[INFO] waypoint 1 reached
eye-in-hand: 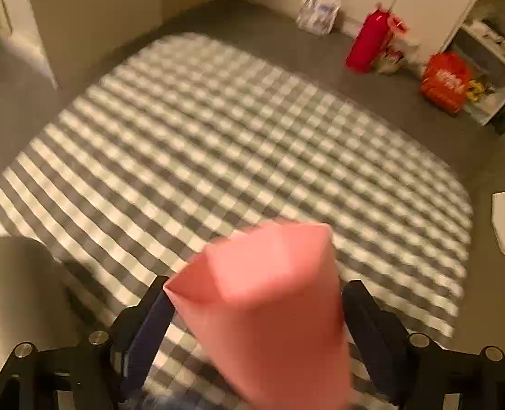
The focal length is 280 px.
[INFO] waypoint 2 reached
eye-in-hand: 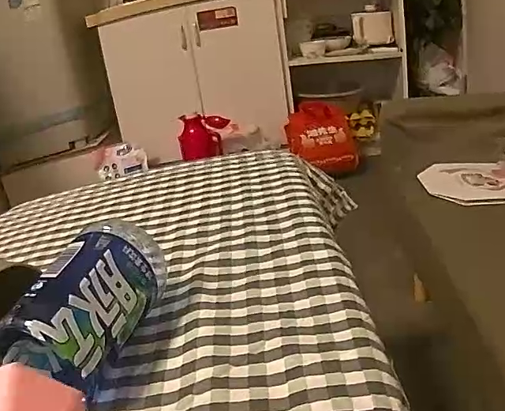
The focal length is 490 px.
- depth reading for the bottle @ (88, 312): 246 mm
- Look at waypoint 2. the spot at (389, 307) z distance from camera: 1071 mm
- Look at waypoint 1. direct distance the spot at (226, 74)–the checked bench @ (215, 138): 87 mm
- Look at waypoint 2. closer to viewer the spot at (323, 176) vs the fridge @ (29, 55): The spot at (323, 176)
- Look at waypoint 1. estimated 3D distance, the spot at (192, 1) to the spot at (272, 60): 656 mm
